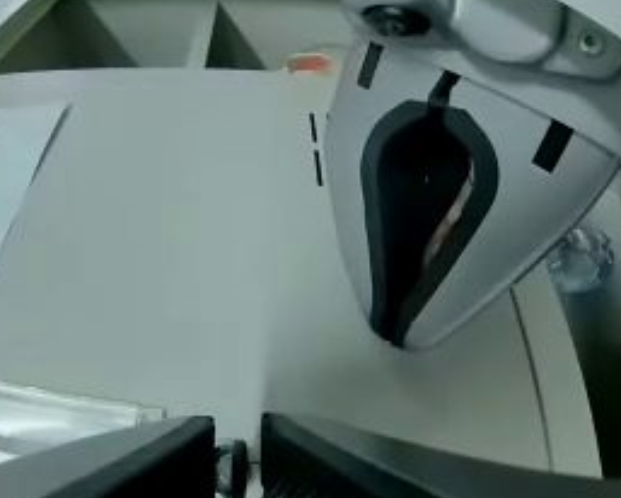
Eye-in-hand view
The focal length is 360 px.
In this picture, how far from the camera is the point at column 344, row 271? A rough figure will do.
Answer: 181 mm.
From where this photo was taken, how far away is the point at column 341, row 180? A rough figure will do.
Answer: 143 mm.
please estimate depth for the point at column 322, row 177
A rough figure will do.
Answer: 212 mm.
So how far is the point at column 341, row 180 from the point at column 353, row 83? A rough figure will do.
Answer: 37 mm.
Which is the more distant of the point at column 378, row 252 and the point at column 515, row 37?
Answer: The point at column 378, row 252.
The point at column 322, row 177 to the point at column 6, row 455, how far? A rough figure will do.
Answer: 206 mm.
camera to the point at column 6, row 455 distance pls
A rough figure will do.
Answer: 100 mm.
